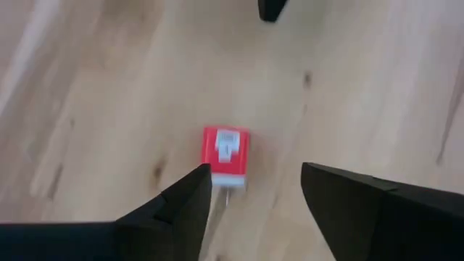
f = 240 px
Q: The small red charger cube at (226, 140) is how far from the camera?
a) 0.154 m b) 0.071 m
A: a
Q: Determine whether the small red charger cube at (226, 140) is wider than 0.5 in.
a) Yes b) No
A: a
